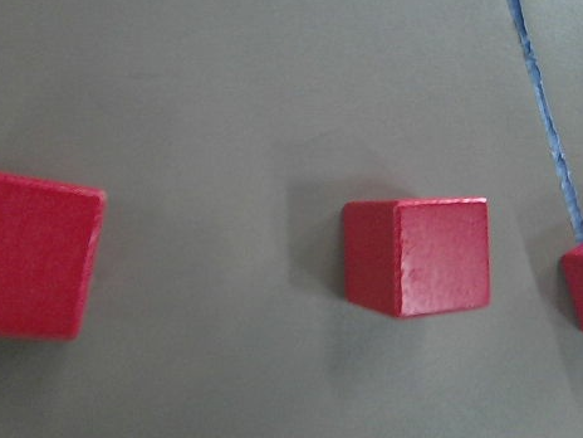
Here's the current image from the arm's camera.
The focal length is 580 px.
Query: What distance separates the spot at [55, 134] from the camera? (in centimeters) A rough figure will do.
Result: Estimated at 24 centimeters.
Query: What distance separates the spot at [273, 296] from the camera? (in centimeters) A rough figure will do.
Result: Estimated at 28 centimeters.
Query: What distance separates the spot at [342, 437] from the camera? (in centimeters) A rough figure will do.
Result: Estimated at 29 centimeters.
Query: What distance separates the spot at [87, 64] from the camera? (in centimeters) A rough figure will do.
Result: Estimated at 25 centimeters.
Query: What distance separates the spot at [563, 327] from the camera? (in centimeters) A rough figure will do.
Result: Estimated at 34 centimeters.
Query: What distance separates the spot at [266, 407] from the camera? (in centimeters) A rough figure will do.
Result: Estimated at 28 centimeters.
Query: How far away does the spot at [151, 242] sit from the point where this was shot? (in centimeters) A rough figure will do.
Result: That's 26 centimeters.
